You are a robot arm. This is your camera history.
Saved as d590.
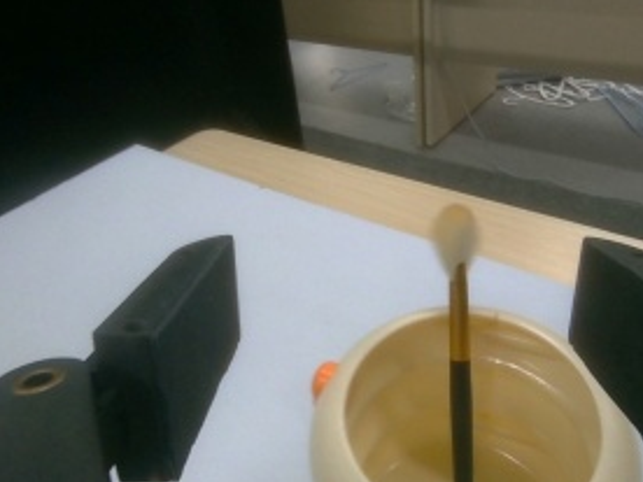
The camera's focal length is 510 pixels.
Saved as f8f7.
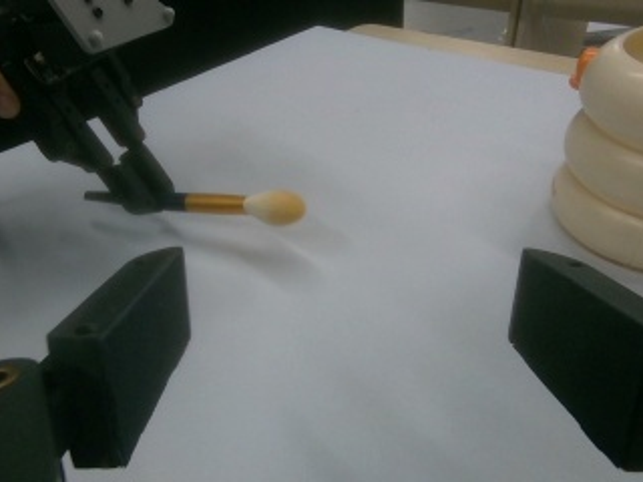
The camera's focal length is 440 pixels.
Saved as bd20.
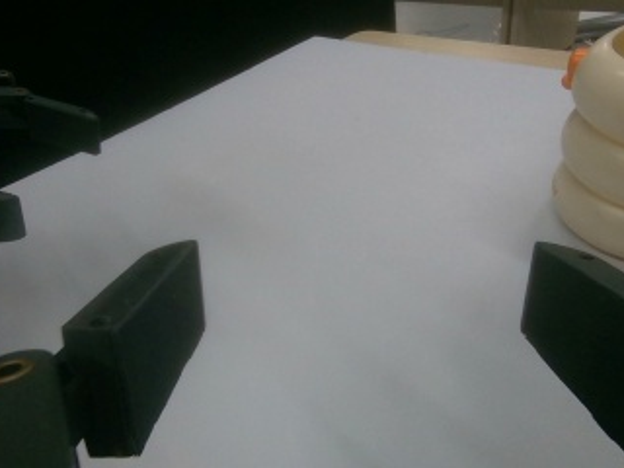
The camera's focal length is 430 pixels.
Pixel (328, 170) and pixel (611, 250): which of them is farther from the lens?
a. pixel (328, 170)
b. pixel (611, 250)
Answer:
a
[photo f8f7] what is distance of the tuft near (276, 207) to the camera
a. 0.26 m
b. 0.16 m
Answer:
a
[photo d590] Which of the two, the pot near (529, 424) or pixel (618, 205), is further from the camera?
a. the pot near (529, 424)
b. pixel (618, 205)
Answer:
b
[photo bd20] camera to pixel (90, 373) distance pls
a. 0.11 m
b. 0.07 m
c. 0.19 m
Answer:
b
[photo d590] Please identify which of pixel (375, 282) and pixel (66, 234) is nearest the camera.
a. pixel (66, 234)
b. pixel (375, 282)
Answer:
b
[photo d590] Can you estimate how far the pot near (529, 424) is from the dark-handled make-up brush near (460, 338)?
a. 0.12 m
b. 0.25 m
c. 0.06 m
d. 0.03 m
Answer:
c
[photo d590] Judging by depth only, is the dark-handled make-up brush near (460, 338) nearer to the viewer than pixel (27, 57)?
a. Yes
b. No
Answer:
a
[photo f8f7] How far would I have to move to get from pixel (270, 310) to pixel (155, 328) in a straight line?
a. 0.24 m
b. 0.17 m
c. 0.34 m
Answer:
b
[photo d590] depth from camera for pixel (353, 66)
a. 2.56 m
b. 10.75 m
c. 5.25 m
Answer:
a
